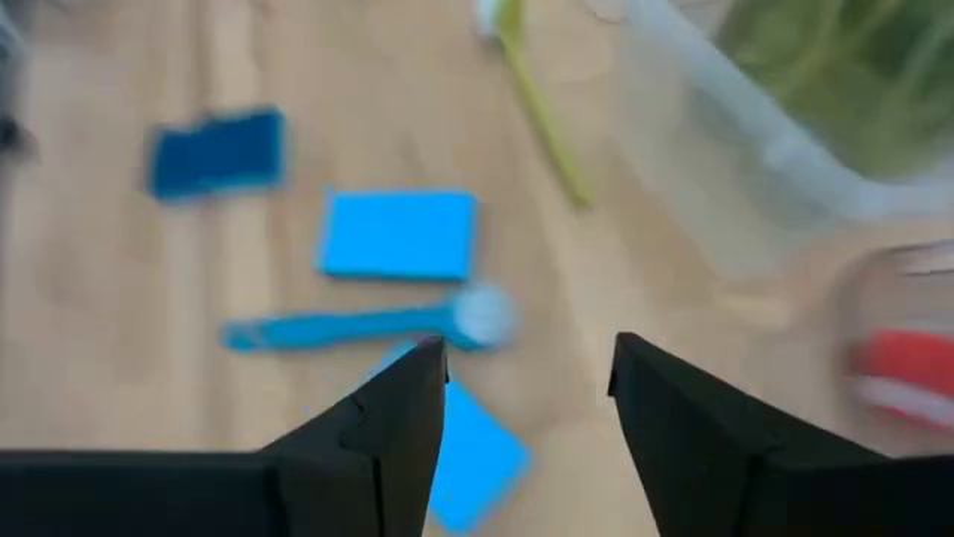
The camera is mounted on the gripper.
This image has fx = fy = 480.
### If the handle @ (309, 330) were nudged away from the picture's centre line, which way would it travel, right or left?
left

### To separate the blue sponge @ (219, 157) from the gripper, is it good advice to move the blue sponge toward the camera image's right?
no

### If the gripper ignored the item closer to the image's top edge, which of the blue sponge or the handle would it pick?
the handle

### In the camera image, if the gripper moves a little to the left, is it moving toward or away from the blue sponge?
toward

